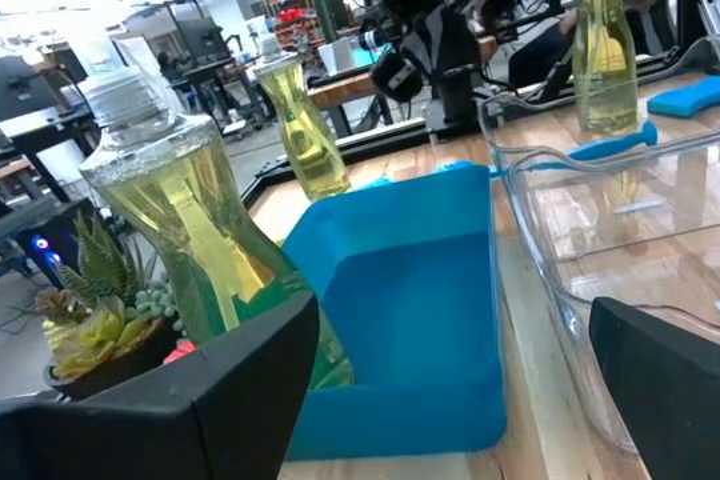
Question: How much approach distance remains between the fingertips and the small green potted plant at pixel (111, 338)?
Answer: 18.4 cm

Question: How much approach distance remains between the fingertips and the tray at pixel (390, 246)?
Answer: 34.3 cm

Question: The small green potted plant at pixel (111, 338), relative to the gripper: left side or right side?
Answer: Left

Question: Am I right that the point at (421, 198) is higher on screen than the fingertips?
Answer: Yes

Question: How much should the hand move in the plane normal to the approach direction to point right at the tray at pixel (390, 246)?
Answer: 4.9 cm left, then 10.6 cm down

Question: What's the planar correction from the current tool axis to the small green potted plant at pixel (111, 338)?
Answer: 24.9 cm left, then 12.3 cm down

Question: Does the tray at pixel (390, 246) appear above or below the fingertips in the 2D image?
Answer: Above

